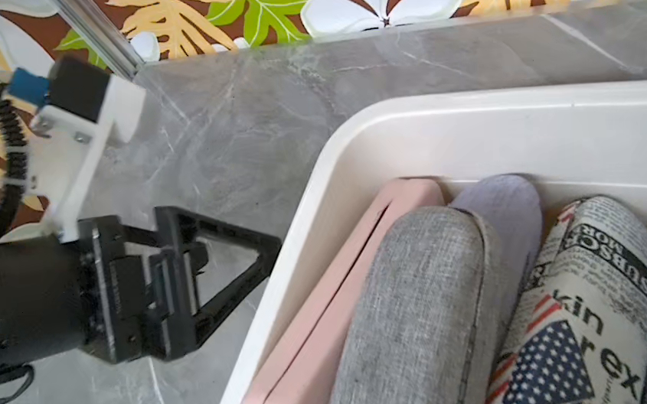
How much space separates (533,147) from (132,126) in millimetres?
212

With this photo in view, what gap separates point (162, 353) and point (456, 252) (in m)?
0.145

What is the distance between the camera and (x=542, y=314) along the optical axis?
20.8 cm

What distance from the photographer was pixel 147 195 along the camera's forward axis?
2.124 feet

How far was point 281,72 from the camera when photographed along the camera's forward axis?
660 mm

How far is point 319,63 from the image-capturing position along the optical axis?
63.5cm

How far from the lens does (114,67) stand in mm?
870

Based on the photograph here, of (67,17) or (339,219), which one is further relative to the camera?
(67,17)

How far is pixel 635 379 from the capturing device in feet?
0.661

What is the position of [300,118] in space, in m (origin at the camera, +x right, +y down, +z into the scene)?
(-0.026, -0.090, 0.594)

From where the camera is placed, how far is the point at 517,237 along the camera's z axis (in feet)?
0.798

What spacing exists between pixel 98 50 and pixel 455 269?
0.810 m

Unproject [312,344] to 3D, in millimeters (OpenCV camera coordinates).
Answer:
(-4, 58, 226)

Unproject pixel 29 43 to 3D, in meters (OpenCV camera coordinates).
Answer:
(-0.428, -0.215, 0.761)

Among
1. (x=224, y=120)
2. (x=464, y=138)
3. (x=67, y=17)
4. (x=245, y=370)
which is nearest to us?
(x=245, y=370)

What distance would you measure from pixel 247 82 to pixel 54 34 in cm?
33.7

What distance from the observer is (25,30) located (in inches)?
29.72

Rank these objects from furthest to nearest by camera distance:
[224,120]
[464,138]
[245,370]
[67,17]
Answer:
[67,17] → [224,120] → [464,138] → [245,370]

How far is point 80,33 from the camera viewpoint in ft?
2.689

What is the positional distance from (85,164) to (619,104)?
0.255 metres

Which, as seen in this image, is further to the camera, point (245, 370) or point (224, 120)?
point (224, 120)

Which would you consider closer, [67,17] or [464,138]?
[464,138]

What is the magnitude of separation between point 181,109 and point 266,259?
19.08 inches
